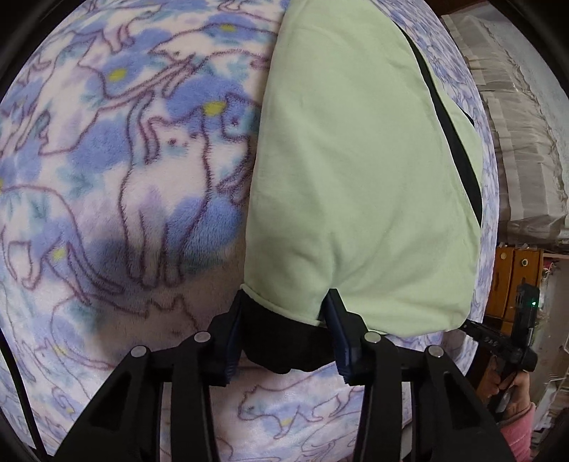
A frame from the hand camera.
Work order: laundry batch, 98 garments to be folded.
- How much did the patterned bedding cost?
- I can't tell the bedding's price from the photo.
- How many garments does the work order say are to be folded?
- The work order says 98 garments are to be folded.
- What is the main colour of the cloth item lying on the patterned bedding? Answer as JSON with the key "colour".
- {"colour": "pale green"}
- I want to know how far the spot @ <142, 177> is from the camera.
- 4.0 inches.
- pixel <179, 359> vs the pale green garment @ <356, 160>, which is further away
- The pale green garment @ <356, 160>.
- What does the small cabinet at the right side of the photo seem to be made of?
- It seems to be made of wood.
